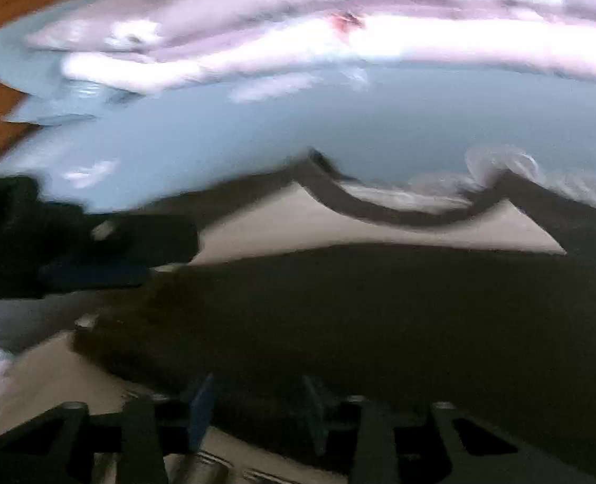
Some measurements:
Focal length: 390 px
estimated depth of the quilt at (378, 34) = 0.569m
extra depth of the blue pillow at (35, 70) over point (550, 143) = 0.520m
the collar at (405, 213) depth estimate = 0.264m
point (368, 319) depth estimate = 0.196m
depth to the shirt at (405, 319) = 0.192m
